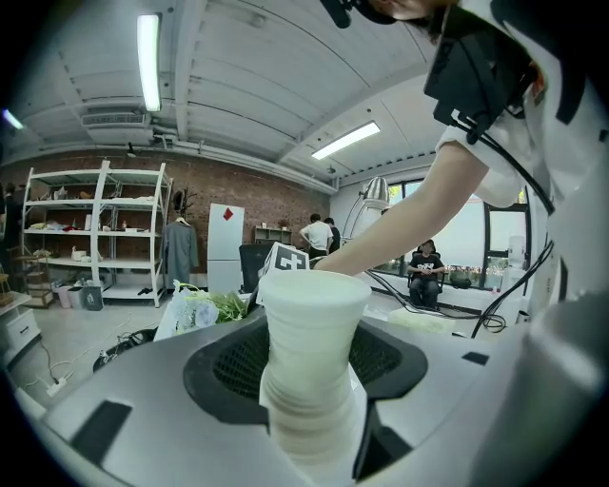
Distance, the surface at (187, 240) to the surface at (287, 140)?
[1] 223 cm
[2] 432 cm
[1] 223 cm
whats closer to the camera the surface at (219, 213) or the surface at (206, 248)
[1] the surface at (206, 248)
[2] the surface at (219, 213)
[2] the surface at (219, 213)
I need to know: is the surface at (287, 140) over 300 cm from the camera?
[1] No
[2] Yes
[1] No
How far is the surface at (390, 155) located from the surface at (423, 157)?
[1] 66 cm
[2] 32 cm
[1] 66 cm
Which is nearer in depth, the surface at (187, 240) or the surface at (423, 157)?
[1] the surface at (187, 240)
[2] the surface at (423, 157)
[1] the surface at (187, 240)
